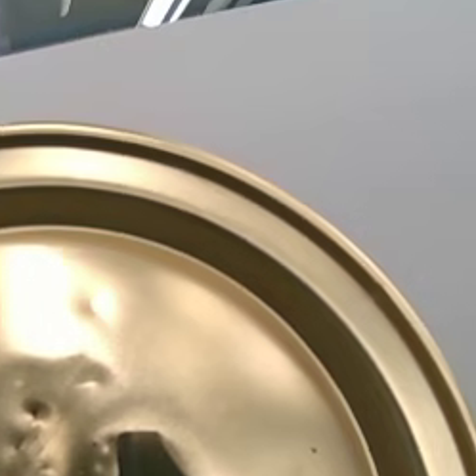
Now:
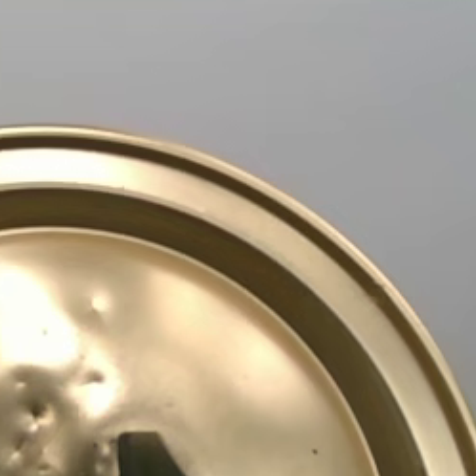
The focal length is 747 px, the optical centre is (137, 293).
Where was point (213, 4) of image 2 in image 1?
[221, 126]
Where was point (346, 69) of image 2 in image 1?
[346, 192]
